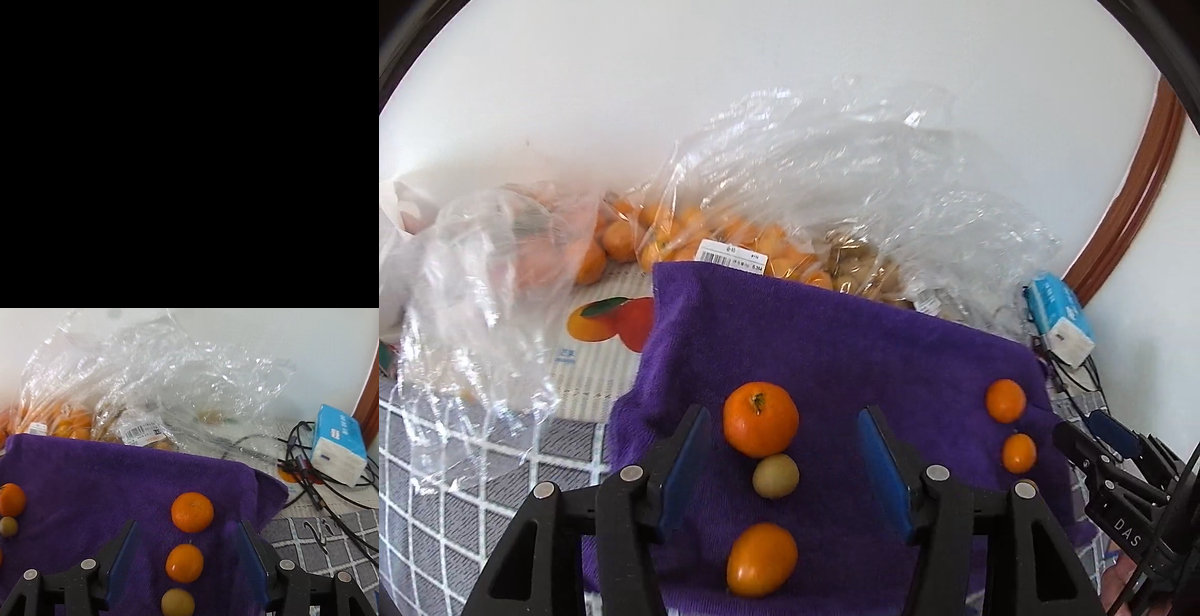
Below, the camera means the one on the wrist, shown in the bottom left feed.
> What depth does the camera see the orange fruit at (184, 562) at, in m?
0.148
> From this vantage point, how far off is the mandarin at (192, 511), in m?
0.182
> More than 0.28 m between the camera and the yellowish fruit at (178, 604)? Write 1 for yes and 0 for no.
0
